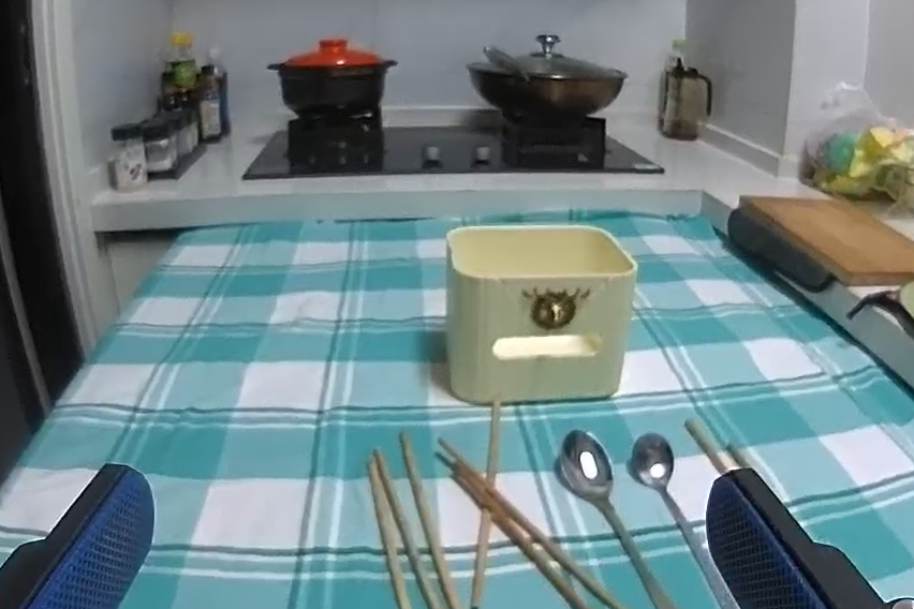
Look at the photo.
Q: Measure the width of the yellow container at (541, 302) from the image.
A: 16.1 cm.
Q: Say the depth of the yellow container at (541, 302).
A: 54.7 cm.
